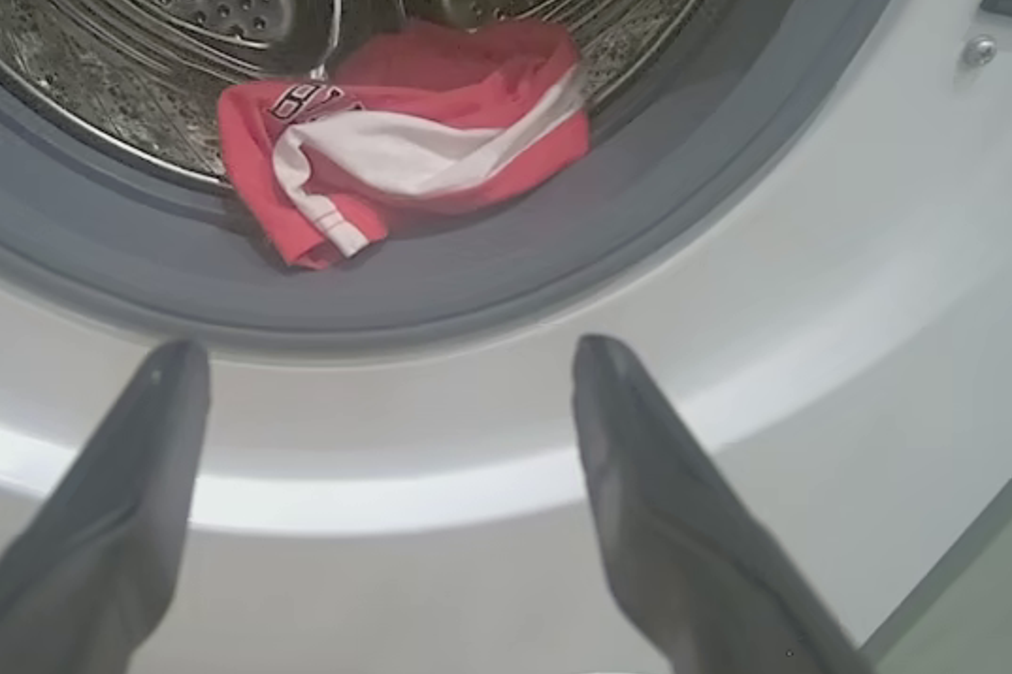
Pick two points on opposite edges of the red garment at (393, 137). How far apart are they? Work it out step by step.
Actual span ~ 14.2 cm
Edges: (238, 190), (580, 74)
Span in the image = sqrt((580 - 238)**2 + (190 - 74)**2) = 361 px
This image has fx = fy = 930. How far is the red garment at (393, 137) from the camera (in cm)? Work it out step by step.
Distance = focal length * actual span / span in the image = 930 * 14.2 / 361 = 36.6 cm
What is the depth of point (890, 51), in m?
0.278
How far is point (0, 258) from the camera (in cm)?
31.6
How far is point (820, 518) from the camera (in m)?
0.390
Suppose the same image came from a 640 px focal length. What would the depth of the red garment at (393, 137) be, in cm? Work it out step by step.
Distance = focal length * actual span / span in the image = 640 * 14.2 / 361 = 25.2 cm
